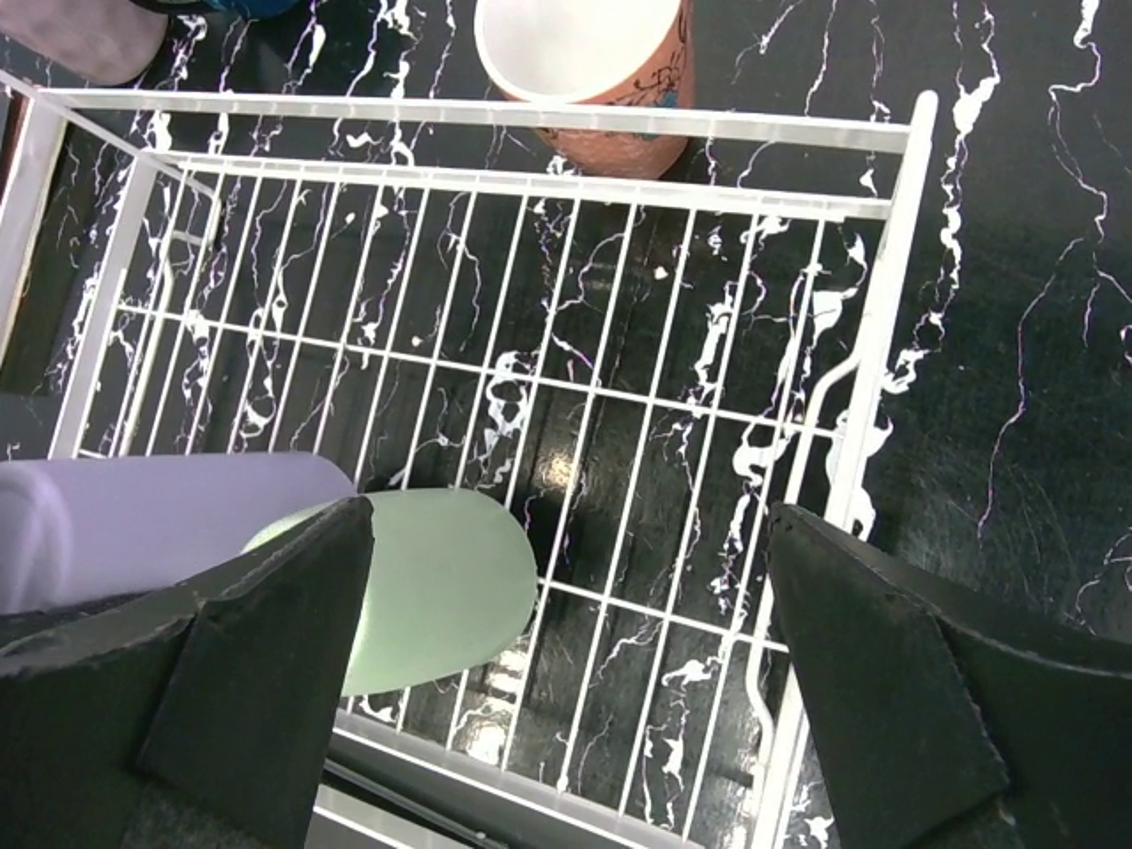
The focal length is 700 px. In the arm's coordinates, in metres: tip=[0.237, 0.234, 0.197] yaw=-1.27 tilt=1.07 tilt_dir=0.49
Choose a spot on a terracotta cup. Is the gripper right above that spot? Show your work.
Terracotta cup: at (549, 52)
Going straight down, the gripper lands at: (700, 537)
Gap right in the image ~ -0.039 m
Gap up in the image ~ 0.194 m
Image right, in the arm's axes = (cos(yaw), sin(yaw)) = (cos(-1.27), sin(-1.27)) = (0.296, -0.955)
Image up, in the arm's axes = (-sin(yaw), cos(yaw)) = (0.955, 0.296)
Move = gap right * image right + gap up * image up = -0.039 * (0.296, -0.955) + 0.194 * (0.955, 0.296) = (0.174, 0.095) m
Target = tip + move = (0.237, 0.234) + (0.174, 0.095) = (0.411, 0.329) m
Length of the move = sqrt(0.174**2 + 0.095**2) = 0.198 m
Lined up (within 0.02 m)? 0.198 >= 0.02, so no
